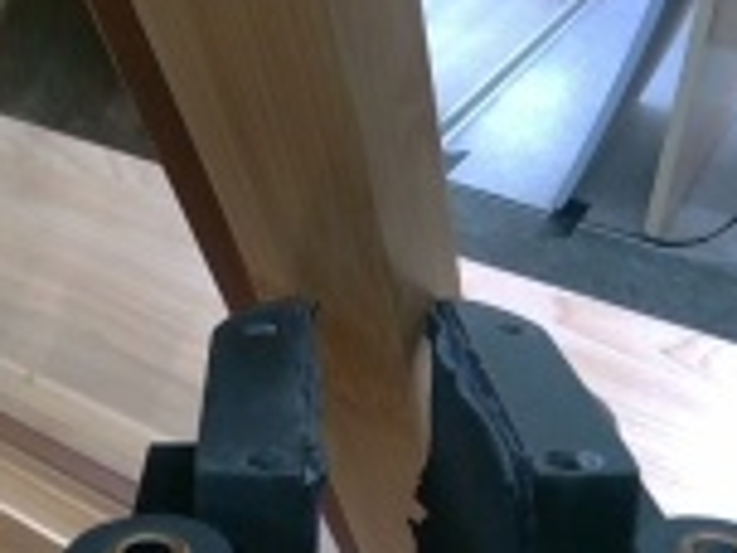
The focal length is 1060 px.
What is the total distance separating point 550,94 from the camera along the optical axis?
220.1 centimetres

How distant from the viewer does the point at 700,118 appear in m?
1.72

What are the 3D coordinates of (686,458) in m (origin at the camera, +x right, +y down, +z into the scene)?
(0.116, 0.067, 0.396)

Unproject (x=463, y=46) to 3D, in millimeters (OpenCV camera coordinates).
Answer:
(205, -510, 2397)

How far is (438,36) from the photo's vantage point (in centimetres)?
243.3

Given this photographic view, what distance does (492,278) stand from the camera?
1.608ft

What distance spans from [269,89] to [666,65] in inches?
81.46

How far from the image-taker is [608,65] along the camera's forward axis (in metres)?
2.32

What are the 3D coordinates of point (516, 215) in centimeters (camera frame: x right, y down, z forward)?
(24.4, -10.0, 180.6)

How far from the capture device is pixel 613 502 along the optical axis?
75 millimetres

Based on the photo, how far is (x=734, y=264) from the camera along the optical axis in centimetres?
170.7

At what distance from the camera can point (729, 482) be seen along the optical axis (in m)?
0.39

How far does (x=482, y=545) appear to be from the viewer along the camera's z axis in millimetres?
86
